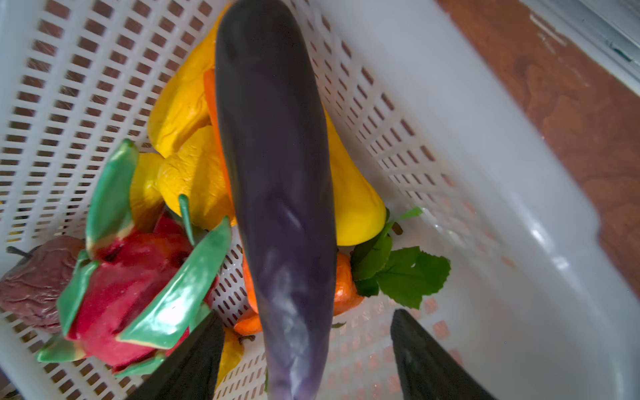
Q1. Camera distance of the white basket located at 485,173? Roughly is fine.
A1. Roughly 6 cm

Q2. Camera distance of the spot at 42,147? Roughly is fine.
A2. Roughly 15 cm

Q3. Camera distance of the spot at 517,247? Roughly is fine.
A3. Roughly 6 cm

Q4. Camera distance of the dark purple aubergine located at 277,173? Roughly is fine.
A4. Roughly 8 cm

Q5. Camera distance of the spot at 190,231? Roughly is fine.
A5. Roughly 12 cm

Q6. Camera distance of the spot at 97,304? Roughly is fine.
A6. Roughly 14 cm

